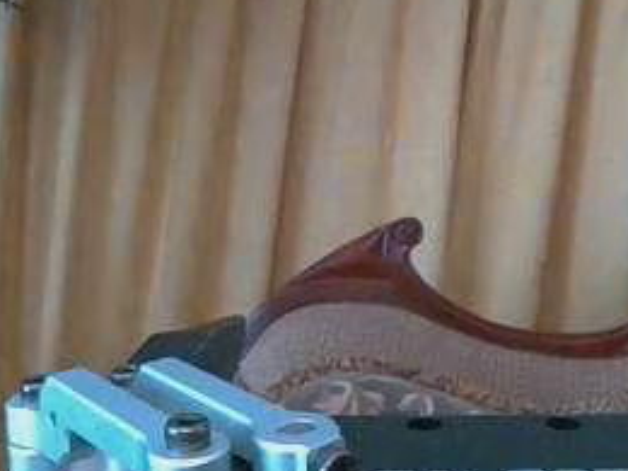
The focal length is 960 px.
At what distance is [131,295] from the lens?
2.401 m

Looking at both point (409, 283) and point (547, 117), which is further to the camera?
point (547, 117)

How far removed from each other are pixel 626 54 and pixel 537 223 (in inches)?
18.07

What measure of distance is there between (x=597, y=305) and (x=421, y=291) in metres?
0.674

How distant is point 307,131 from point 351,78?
16.6cm

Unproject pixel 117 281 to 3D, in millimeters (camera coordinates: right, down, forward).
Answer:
(-467, 103, 2394)

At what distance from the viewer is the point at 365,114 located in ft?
7.525

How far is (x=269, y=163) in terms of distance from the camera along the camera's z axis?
2.316 metres

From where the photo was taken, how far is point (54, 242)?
7.675 feet

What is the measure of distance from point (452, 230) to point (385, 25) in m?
0.521

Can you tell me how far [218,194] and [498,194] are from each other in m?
0.675

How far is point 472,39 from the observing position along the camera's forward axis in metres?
2.227

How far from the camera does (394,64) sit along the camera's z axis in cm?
227.0

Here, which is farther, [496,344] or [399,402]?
[496,344]

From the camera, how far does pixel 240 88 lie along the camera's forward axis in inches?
90.88

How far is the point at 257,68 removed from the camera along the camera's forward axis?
2.299m

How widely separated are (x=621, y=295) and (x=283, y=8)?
105.9cm

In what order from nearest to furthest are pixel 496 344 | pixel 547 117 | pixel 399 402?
1. pixel 399 402
2. pixel 496 344
3. pixel 547 117

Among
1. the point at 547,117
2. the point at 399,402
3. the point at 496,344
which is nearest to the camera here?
the point at 399,402

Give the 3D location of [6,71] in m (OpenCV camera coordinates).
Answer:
(-0.734, -0.399, 2.345)

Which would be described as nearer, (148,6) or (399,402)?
(399,402)

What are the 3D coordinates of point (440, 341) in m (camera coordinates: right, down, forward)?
(0.229, 0.187, 1.723)

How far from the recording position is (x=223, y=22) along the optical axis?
7.533ft
